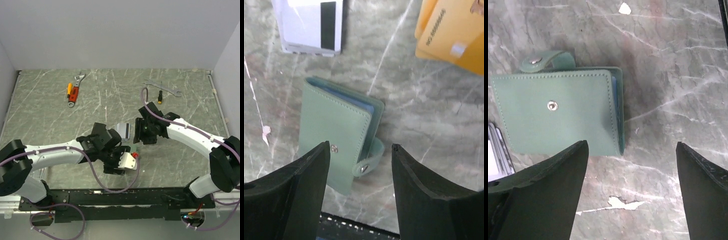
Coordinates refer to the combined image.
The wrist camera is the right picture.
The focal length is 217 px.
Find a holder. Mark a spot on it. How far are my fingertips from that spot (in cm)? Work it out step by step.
Where the fingertips would meet: pixel (631, 146), depth: about 14.9 cm
Holder: pixel (559, 112), depth: about 18.1 cm
Ahead = object depth - fingertip depth = 18.1 - 14.9 = 3.2 cm
Right of the fingertips: about -6.2 cm
Down from the fingertips: about -2.5 cm
Straight-line distance = sqrt(ahead^2 + right^2 + down^2) = sqrt(3.2^2 + (-6.2)^2 + (-2.5)^2) = 7.4 cm
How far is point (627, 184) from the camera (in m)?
0.206
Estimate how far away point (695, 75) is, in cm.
17.9
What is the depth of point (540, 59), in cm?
15.9
